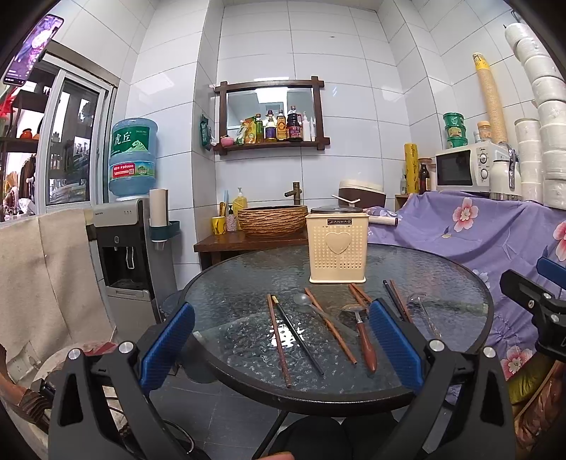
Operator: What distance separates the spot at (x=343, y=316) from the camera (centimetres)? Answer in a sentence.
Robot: The estimated depth of the spot at (x=343, y=316) from the camera is 34.6cm.
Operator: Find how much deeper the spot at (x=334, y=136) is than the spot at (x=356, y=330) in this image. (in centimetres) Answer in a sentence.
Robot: Along the optical axis, the spot at (x=334, y=136) is offset behind the spot at (x=356, y=330) by 107.1cm.
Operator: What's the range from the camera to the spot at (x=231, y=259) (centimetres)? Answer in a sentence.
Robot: The distance from the camera to the spot at (x=231, y=259) is 74.0cm.
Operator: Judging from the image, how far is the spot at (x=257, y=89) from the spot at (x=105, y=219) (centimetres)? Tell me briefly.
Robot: Straight-line distance, the spot at (x=257, y=89) to the spot at (x=105, y=219): 130.2cm.
